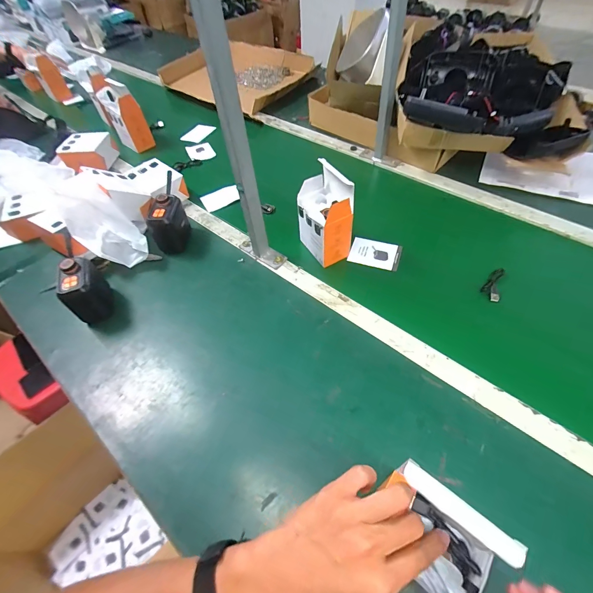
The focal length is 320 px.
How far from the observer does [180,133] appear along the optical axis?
100.4 cm

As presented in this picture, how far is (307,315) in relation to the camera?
22.74 inches

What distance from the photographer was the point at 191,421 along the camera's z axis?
0.471 metres

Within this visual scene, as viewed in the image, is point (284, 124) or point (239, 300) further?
point (284, 124)

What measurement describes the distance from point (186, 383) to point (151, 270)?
0.274 metres

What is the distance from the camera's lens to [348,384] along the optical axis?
0.490 meters

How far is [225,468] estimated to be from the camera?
43.3cm

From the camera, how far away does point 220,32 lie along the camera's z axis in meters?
0.385

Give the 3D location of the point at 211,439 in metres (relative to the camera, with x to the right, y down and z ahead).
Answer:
(-0.120, 0.201, 0.454)

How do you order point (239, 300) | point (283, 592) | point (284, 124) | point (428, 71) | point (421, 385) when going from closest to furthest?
point (283, 592)
point (421, 385)
point (239, 300)
point (428, 71)
point (284, 124)

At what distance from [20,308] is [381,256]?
0.699m

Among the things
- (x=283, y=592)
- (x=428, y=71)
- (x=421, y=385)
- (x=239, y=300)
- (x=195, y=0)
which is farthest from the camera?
(x=428, y=71)

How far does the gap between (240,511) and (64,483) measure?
743 mm

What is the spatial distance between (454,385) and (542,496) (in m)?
0.159

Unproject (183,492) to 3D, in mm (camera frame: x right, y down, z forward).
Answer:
(-147, 254, 418)

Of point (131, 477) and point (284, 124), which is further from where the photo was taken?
point (284, 124)

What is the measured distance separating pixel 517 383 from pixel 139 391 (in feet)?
2.894

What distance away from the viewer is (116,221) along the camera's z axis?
2.068 feet

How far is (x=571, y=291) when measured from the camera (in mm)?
719

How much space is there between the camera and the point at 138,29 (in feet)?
4.995

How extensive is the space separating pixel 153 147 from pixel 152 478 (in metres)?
0.888

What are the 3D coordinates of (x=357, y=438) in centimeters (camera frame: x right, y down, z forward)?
(8.4, 19.6, 44.5)

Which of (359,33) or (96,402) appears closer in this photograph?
(96,402)
